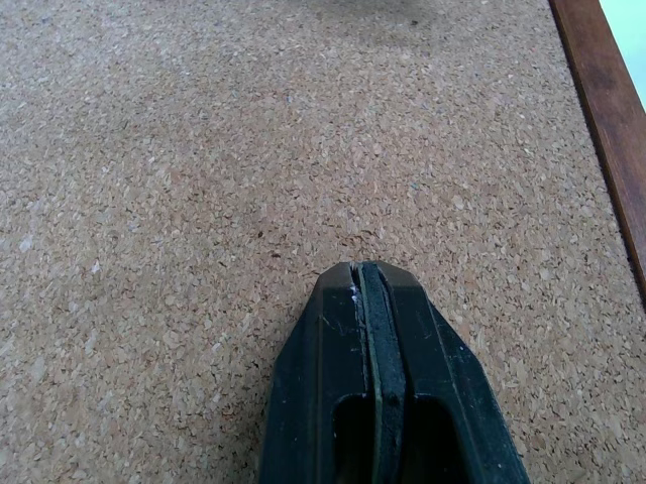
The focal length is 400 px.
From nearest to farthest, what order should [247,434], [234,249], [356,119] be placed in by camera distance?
[247,434] < [234,249] < [356,119]

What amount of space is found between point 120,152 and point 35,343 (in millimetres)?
63

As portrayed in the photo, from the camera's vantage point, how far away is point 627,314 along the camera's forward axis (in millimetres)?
100

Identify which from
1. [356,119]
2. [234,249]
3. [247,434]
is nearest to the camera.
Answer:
[247,434]

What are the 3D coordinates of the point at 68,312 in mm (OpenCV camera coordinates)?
(-68, 18, 105)

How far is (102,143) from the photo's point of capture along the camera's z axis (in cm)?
13.1

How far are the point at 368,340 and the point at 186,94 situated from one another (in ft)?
0.38

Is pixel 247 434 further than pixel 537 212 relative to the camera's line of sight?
No

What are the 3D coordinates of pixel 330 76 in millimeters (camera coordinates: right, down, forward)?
(2, -60, 142)

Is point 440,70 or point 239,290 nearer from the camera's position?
point 239,290

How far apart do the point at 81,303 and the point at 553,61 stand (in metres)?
0.17

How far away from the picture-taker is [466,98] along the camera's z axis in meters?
0.14

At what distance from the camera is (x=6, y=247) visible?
0.377ft

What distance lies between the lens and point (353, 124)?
13.1 cm

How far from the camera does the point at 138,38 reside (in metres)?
0.15

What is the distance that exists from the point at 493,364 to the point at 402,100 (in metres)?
0.09

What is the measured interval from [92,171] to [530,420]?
0.14 metres

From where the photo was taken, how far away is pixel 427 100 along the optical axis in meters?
0.14

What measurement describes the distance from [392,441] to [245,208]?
78mm

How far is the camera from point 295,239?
11.2cm

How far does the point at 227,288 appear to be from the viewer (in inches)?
4.18

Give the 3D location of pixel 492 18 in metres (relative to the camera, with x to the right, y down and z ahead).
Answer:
(0.066, -0.089, 0.155)

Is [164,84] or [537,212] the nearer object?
[537,212]
